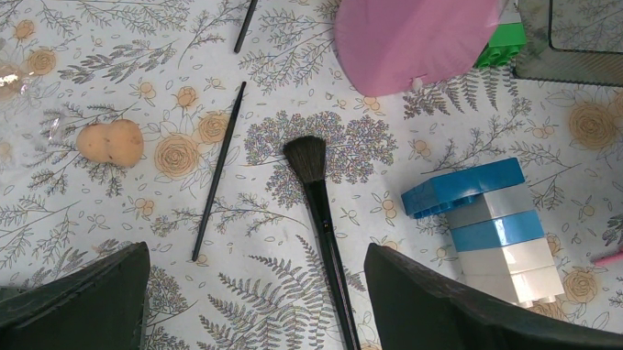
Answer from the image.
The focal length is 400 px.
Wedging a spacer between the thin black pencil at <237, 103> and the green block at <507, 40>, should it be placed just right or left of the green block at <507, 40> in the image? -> left
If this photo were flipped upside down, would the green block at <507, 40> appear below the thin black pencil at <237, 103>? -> yes
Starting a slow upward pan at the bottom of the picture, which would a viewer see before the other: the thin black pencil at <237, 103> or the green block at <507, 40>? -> the thin black pencil
